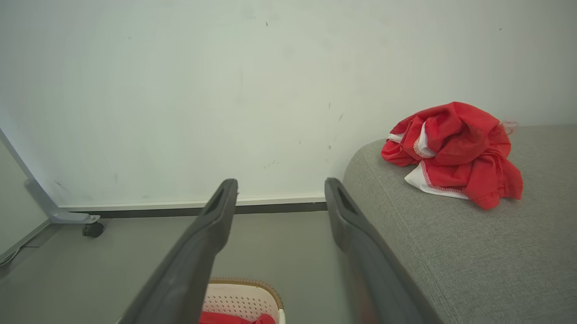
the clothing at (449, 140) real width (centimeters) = 12.6
